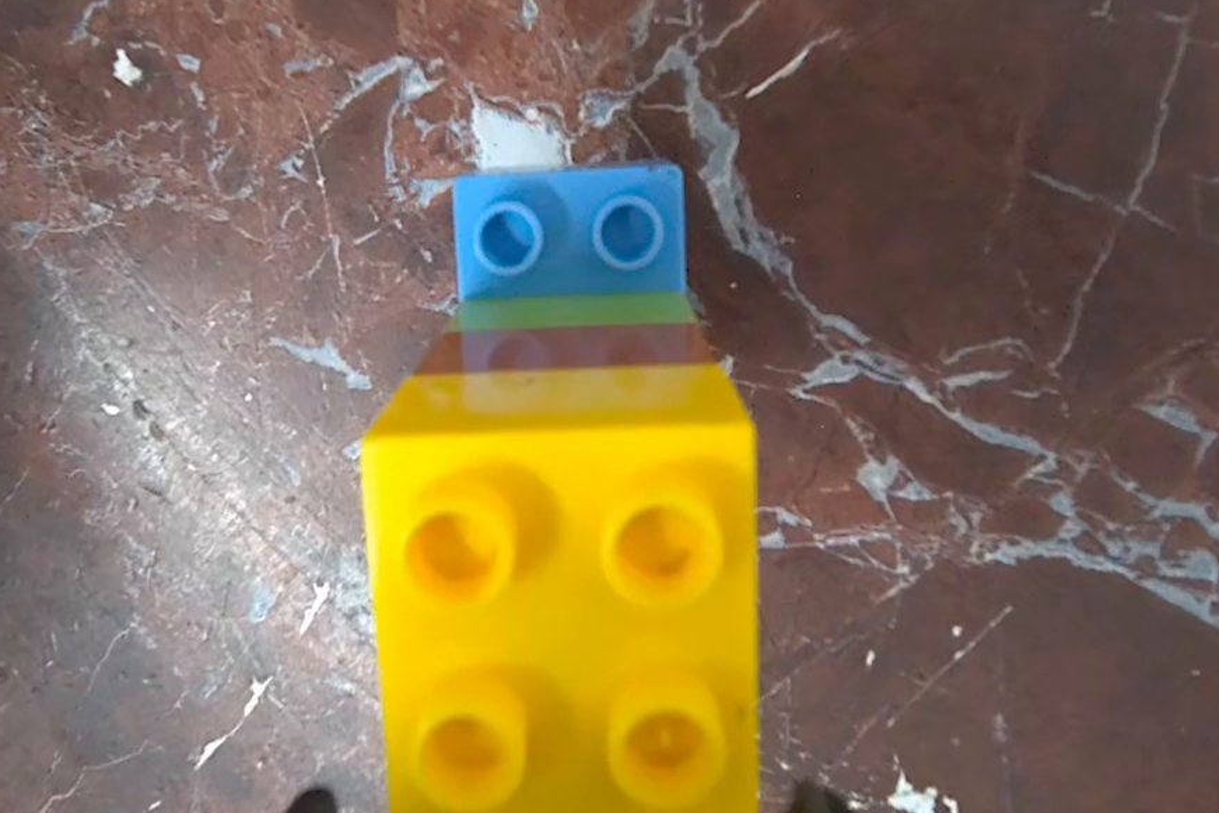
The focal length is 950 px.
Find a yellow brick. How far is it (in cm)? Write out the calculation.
Pixel: (557, 491)
Edge pixels: (388, 747), (756, 743)
Span in the image = √((756 - 388)² + (747 - 743)²) = 368 px
Actual span ≈ 3.0 cm
Depth = focal length · actual span / span in the image = 950 · 3.0 / 368 = 7.7 cm
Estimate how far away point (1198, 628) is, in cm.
19.6
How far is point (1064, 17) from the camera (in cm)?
17.7
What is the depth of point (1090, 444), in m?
0.190
